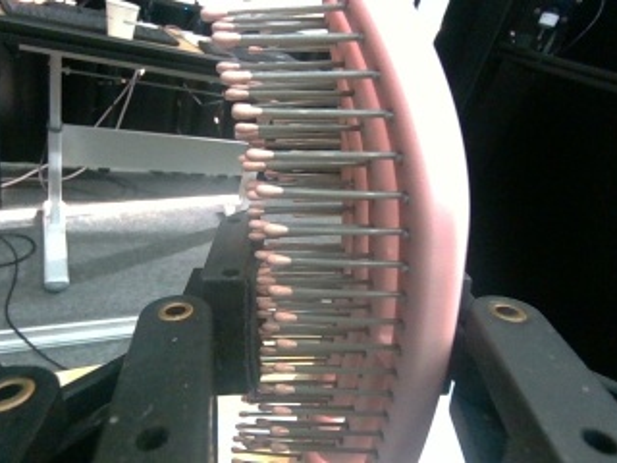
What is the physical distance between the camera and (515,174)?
1.288m

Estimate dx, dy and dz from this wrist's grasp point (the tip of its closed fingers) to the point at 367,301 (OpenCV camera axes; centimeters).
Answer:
(1.0, 0.6, -3.4)

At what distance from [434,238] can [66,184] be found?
201.8 centimetres

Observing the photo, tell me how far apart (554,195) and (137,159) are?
4.523 ft

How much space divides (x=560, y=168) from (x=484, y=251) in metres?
0.316

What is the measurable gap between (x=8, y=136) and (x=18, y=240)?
1.536 ft

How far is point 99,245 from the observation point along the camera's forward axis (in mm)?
1491

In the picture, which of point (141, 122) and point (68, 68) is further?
point (141, 122)

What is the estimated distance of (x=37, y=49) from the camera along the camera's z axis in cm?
76.5

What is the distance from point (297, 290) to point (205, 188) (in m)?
2.121

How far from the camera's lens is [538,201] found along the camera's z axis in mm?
1222

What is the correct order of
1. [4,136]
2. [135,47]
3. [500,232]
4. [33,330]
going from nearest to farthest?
1. [135,47]
2. [33,330]
3. [500,232]
4. [4,136]

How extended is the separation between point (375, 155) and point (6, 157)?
77.75 inches

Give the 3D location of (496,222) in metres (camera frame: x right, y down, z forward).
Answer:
(0.576, -0.026, 1.332)

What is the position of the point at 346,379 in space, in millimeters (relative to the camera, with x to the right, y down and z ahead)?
(7, 30, 85)

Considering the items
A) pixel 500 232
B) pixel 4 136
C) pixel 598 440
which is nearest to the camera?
pixel 598 440

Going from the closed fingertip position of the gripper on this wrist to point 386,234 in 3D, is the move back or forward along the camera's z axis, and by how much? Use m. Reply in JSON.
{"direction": "back", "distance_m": 0.040}

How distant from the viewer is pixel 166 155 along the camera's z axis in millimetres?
1591

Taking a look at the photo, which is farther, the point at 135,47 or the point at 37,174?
the point at 37,174

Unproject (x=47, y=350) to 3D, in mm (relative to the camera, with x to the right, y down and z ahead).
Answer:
(-701, 319, 1068)

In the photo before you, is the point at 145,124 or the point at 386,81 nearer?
the point at 386,81

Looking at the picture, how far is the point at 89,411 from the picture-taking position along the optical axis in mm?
61

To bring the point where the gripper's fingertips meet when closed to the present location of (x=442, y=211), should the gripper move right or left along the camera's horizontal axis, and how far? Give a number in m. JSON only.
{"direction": "right", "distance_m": 0.020}

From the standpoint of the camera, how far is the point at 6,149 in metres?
1.575

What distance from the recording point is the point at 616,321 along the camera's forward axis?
3.468 feet

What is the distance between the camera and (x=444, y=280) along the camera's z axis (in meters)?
0.071

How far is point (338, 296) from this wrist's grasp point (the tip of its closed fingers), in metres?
0.034
